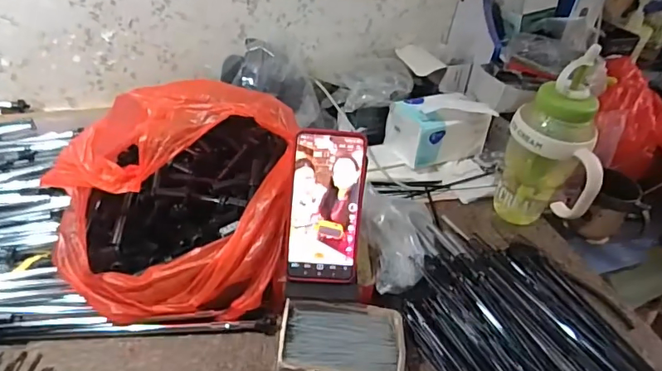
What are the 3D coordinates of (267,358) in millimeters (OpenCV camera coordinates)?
(-69, 188, 525)

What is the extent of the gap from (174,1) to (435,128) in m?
0.44

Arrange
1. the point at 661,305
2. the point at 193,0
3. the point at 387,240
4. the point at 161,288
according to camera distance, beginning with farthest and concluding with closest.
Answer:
the point at 661,305 → the point at 193,0 → the point at 387,240 → the point at 161,288

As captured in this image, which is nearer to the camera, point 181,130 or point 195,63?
point 181,130

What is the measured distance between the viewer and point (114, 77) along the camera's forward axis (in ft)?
2.50

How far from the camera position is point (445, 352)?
0.55 metres

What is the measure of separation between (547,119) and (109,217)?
1.856 ft

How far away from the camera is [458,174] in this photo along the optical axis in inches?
31.52

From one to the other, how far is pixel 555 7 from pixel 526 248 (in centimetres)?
46.9

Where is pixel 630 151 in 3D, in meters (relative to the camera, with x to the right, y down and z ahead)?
(0.540, -0.061, 0.873)

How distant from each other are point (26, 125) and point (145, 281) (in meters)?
0.39

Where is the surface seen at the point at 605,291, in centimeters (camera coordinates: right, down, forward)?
(38.2, 14.9, 67.4)

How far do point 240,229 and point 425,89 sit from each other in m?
0.50

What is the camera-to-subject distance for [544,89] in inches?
25.33

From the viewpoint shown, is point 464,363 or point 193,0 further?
point 193,0

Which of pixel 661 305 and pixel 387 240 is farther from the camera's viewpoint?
pixel 661 305

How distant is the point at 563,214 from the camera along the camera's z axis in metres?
0.68

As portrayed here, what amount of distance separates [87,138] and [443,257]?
1.392ft

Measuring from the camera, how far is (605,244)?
2.757 feet

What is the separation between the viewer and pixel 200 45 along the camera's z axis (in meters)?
0.78

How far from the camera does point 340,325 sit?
1.782ft

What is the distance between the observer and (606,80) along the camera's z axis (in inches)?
31.99

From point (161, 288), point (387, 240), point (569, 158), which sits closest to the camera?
point (161, 288)
